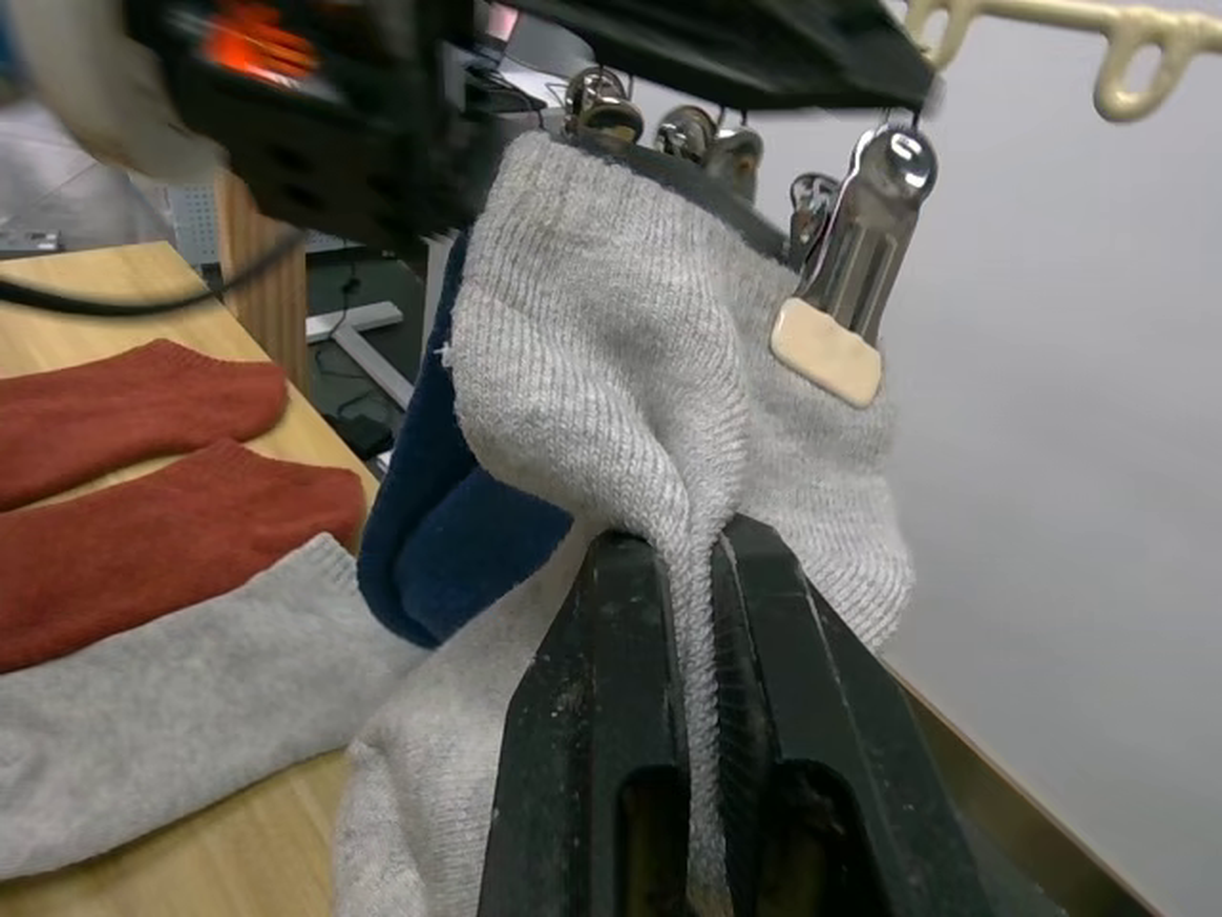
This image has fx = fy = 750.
After rotating this photo by 180 degrees, is the light grey sock located at (149, 725) to the right or left of the metal clip? Right.
In a pixel editor, which arrow, left or right, would you hold to drag a marker placed on the metal clip over to the light grey sock located at (149, 725)? Left.
Sorting items by how far they are from the camera, closest first, does the light grey sock located at (149, 725) come after the metal clip? Yes.
If the camera were focused on the light grey sock located at (149, 725), would switching to the metal clip mean focusing nearer? Yes.
